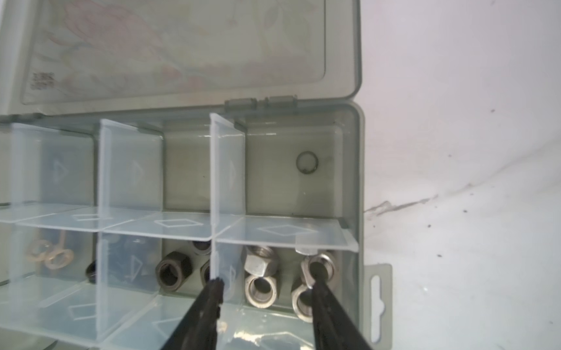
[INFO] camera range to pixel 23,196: 13.7 centimeters.
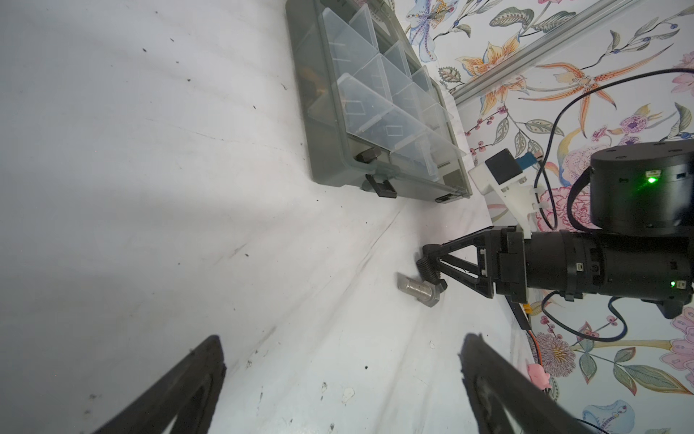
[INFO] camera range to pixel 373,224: 26.2 centimeters.
